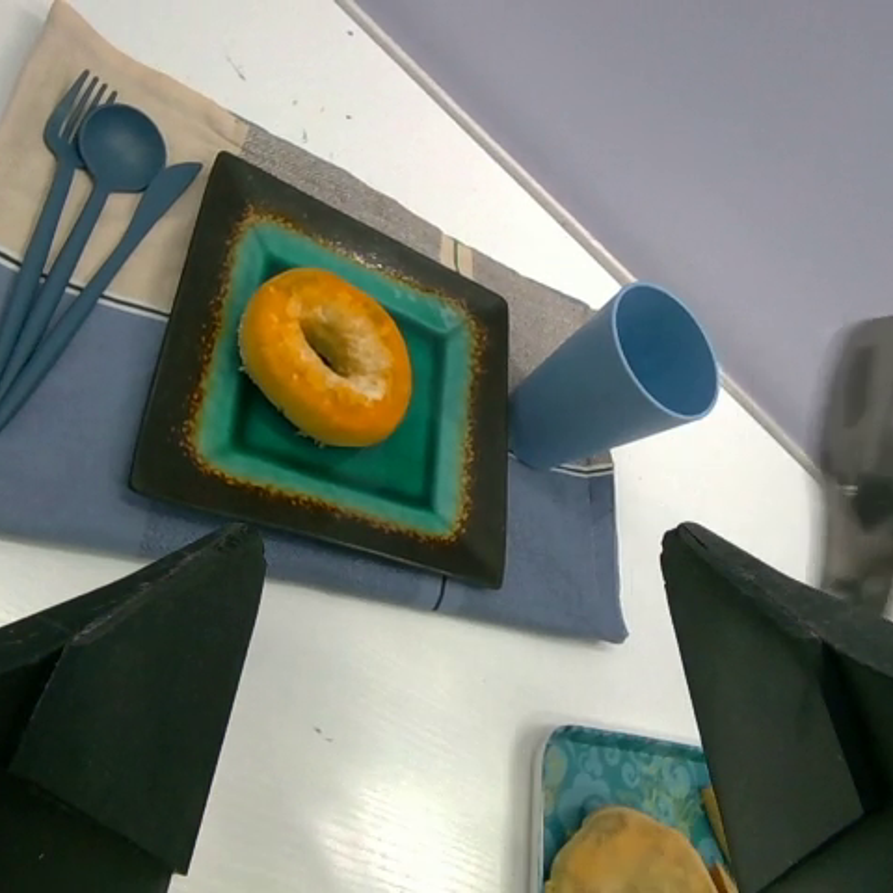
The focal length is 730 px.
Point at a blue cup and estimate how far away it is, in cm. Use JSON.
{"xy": [626, 378], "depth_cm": 39.0}
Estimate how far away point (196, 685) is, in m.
0.117
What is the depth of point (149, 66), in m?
0.408
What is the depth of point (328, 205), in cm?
43.7
